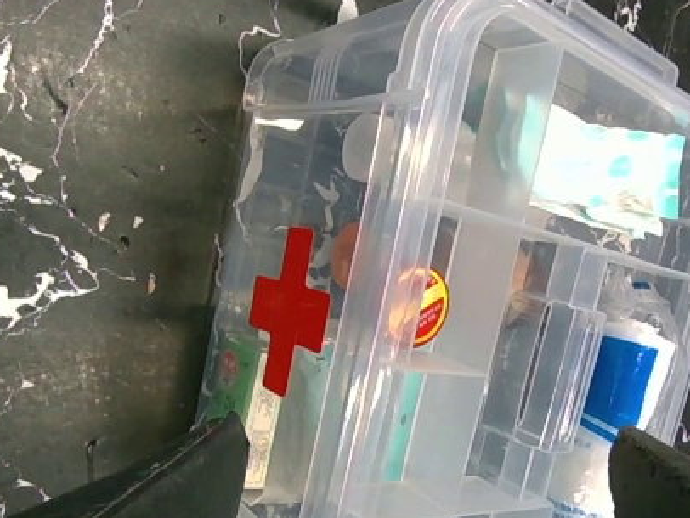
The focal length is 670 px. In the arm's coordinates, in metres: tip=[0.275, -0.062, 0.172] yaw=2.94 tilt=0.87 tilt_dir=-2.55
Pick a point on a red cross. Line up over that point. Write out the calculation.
Red cross: at (291, 309)
Spot straight below the gripper: (327, 384)
Offset right in the picture ~ 0.015 m, ignoring height (the point only appears left of the landing spot because of the viewpoint)
Offset up in the picture ~ 0.009 m
Picture right, in the arm's axes = (cos(yaw), sin(yaw)) = (cos(2.94), sin(2.94)) = (-0.980, 0.200)
Picture up, in the arm's axes = (-sin(yaw), cos(yaw)) = (-0.200, -0.980)
Move = offset right * picture right + offset up * picture up = 0.015 * (-0.980, 0.200) + 0.009 * (-0.200, -0.980) = (-0.017, -0.006) m
Target = tip + move = (0.275, -0.062) + (-0.017, -0.006) = (0.258, -0.068) m
Distance to move = sqrt((-0.017)**2 + (-0.006)**2) = 0.018 m
Lined up before moving (within 0.02 m)? 0.018 < 0.02, so yes
